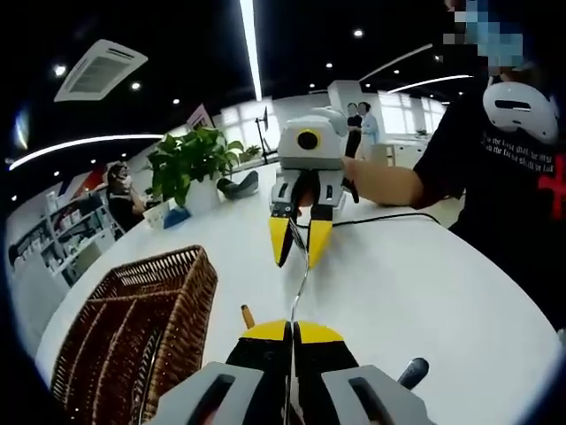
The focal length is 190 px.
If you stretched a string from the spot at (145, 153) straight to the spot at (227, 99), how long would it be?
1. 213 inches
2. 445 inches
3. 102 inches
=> 3.
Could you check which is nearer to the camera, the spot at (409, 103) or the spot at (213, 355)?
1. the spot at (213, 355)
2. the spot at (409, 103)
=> 1.
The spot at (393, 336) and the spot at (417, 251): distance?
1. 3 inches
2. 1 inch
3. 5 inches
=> 3.
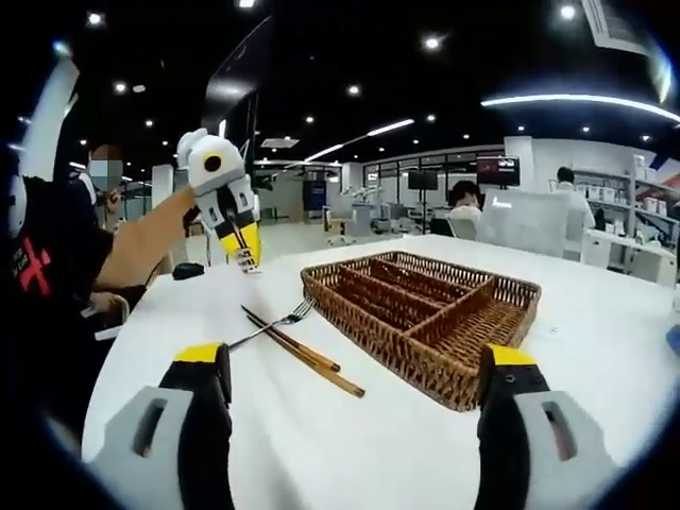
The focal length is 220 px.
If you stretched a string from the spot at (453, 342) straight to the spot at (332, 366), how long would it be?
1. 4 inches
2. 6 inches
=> 2.
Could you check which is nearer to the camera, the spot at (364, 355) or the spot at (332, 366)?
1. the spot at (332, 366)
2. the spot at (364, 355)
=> 1.
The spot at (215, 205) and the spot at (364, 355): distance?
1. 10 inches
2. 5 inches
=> 1.
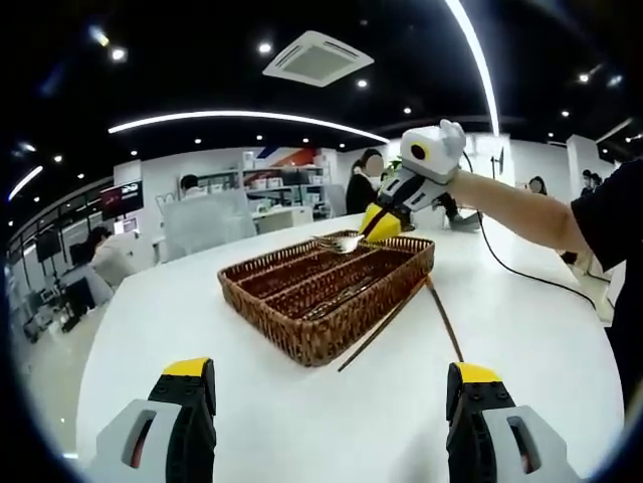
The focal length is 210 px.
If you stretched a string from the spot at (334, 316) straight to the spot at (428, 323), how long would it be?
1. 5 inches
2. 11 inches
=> 1.
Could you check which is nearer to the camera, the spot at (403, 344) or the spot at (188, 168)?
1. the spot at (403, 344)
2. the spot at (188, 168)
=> 1.
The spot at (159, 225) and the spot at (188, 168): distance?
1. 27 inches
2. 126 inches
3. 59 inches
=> 3.
